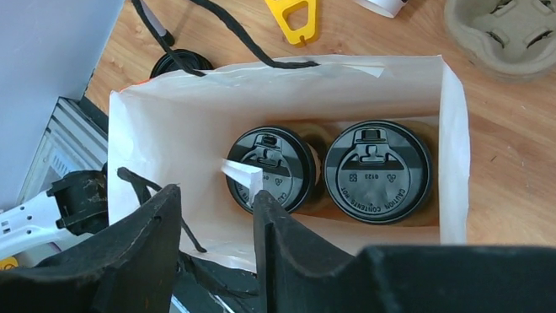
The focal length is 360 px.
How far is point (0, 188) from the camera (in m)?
0.776
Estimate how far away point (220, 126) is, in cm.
34.6
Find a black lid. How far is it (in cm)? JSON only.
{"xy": [379, 163], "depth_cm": 29.9}
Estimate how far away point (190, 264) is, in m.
0.547
